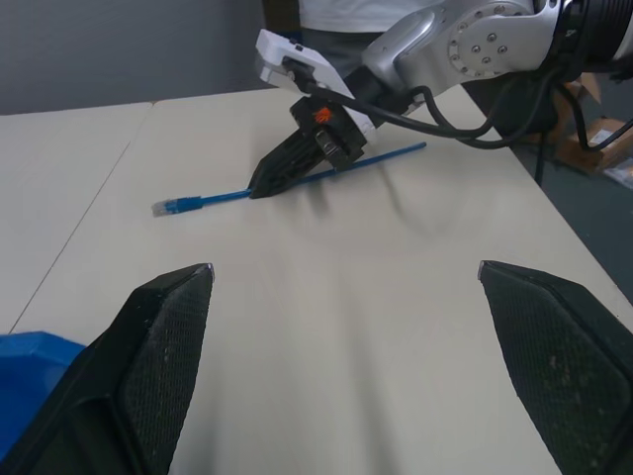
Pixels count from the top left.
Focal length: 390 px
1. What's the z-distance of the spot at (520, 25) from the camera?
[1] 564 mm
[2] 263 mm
[2] 263 mm
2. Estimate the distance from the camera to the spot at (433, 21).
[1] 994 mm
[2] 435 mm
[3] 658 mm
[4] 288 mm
[4] 288 mm
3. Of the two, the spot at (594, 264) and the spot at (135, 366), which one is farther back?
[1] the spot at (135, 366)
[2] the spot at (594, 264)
[2] the spot at (594, 264)
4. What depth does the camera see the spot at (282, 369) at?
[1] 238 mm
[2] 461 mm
[1] 238 mm
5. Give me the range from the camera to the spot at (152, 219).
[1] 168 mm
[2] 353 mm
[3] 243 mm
[2] 353 mm
